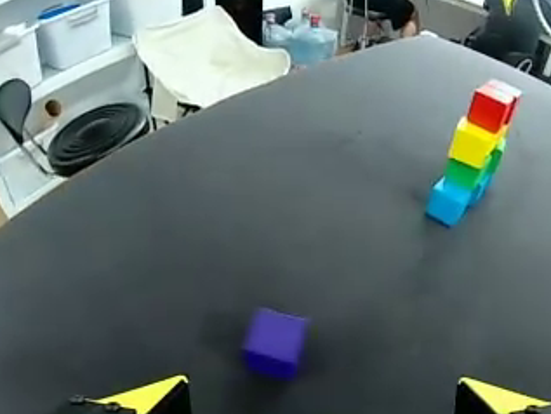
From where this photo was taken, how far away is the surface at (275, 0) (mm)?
2343 mm
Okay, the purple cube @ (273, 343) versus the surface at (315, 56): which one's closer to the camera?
The purple cube @ (273, 343)
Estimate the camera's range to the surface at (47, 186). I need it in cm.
137.6 cm
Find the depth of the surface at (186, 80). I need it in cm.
139.2 cm
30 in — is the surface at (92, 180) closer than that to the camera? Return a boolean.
True
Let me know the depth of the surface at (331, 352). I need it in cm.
22.3 cm
